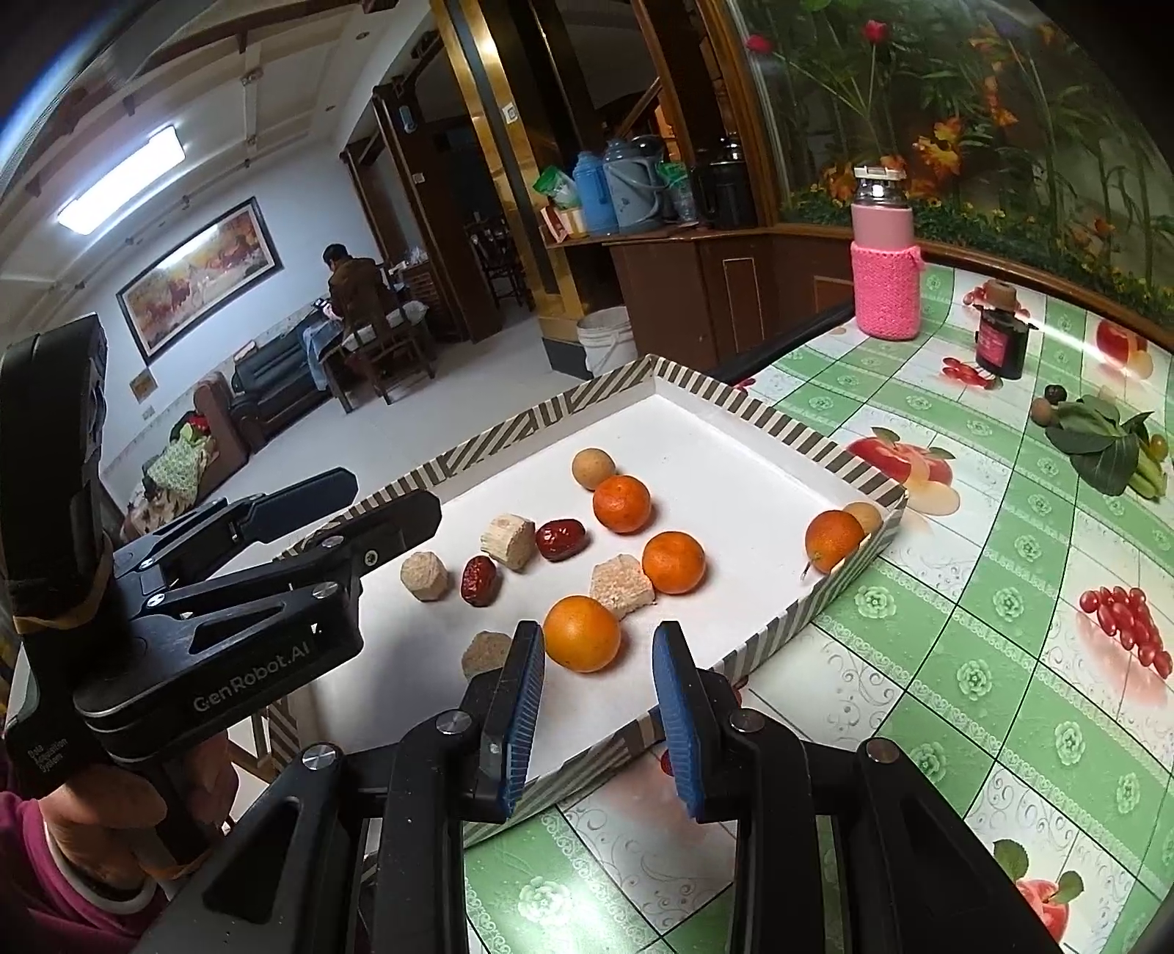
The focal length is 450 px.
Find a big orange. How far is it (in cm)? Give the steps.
Position in the image: (621, 501)
Opposite edges: (593, 504), (651, 504)
Size in pixels = 651 - 593 = 58 px
Real size ≈ 3.2 cm
Distance = focal length × real size / size in pixels = 450 × 3.2 / 58 = 24.8 cm
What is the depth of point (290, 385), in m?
3.422
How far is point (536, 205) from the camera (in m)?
1.653
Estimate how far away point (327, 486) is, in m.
0.177
